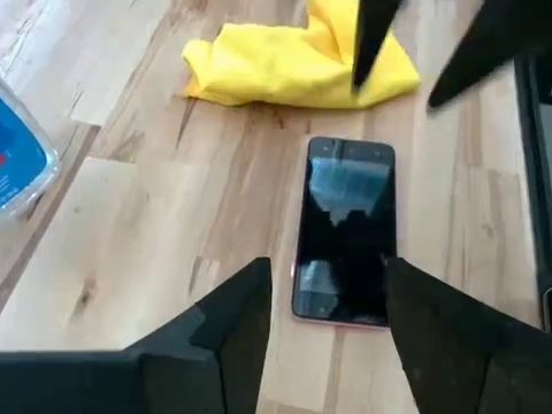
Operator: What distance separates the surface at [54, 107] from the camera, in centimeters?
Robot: 34 centimeters
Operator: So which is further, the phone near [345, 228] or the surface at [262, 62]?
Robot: the surface at [262, 62]
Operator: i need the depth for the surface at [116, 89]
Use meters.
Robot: 0.35 meters
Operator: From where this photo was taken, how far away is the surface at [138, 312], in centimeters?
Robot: 25 centimeters
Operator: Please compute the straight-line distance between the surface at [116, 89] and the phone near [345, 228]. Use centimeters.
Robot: 24 centimeters
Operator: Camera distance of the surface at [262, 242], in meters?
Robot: 0.28 meters
